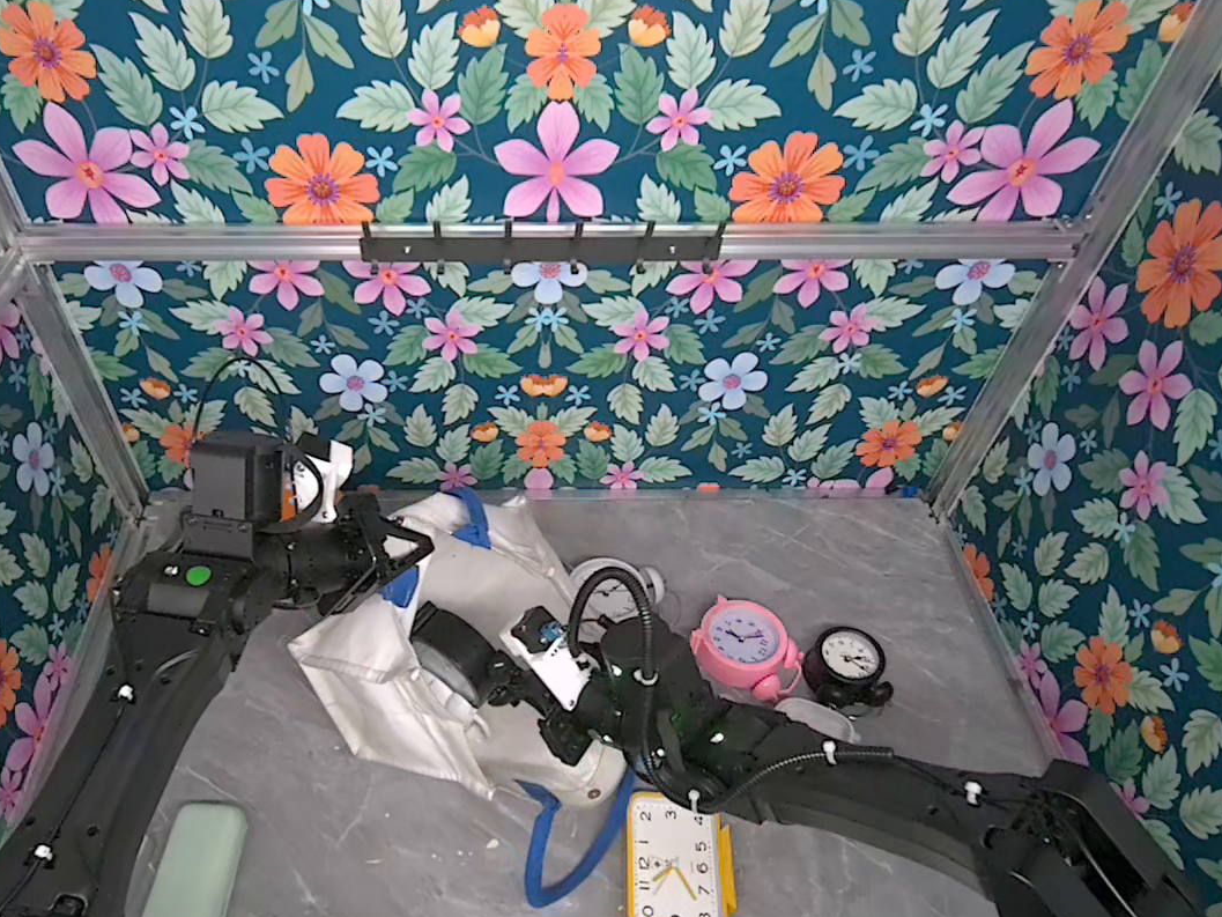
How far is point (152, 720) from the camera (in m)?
0.49
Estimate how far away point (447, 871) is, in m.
0.90
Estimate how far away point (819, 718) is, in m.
0.97
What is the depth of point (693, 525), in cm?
120.0
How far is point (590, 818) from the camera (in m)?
0.93
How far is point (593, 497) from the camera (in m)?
1.26
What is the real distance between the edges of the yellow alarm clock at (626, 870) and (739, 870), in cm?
11.3
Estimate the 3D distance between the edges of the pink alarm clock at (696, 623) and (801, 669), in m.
0.14
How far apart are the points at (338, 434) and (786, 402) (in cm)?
61.9
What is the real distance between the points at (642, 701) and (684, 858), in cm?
30.2
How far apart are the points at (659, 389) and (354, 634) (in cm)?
57.4
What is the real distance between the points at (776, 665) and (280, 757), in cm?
59.9
